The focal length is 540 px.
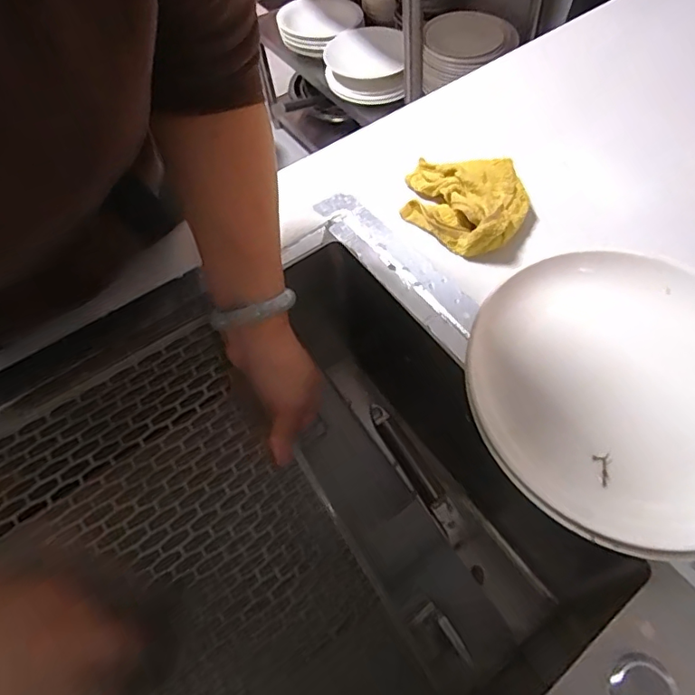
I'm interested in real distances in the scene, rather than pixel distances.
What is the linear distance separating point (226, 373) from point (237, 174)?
0.170 meters

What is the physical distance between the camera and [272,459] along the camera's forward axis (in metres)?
0.475

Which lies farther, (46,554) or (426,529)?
(426,529)

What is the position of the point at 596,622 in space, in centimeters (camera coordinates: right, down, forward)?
(22.5, 24.1, 51.0)

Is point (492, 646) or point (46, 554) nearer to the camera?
point (46, 554)

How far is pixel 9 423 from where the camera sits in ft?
1.502

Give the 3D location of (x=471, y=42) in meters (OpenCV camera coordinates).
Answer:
(0.308, -0.757, 1.233)

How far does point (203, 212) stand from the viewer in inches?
16.60

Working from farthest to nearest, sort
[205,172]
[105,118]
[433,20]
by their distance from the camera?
[433,20] > [205,172] > [105,118]

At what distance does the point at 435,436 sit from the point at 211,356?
0.813ft

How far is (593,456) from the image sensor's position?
14.53 inches

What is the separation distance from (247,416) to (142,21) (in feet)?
1.038

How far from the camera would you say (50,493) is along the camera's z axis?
1.470 ft

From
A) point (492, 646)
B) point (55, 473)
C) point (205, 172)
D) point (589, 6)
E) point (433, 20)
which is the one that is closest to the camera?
point (205, 172)

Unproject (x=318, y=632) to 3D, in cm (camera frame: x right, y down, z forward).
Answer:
(-2.0, 21.7, 46.4)

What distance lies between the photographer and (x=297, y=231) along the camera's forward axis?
535 millimetres

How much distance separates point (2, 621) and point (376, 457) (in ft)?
1.030

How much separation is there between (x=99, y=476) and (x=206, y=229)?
20.8 centimetres

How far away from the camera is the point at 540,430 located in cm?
37.3

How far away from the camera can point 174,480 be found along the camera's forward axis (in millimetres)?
456

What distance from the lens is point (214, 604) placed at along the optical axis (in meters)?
0.450

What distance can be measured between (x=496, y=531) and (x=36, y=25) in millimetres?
550

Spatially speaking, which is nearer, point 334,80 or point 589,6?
point 589,6
